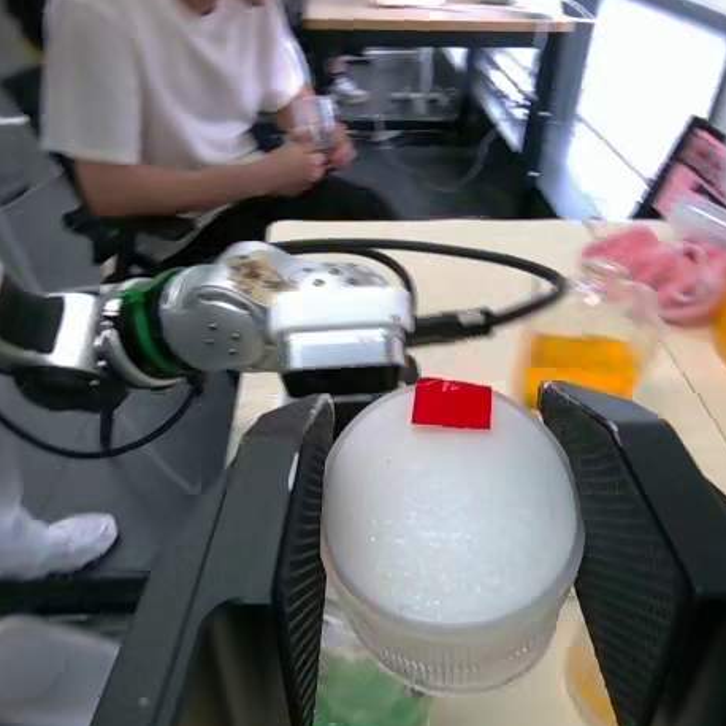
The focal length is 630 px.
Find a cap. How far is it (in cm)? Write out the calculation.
Pixel: (450, 536)
Opposite edges: (452, 381), (452, 693)
Span in the image = 693 − 381 = 312 px
Actual span ≈ 4.4 cm
Depth = focal length × actual span / span in the image = 630 × 4.4 / 312 = 8.9 cm
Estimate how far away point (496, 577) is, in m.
0.078
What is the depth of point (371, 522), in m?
0.085
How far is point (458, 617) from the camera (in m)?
0.076
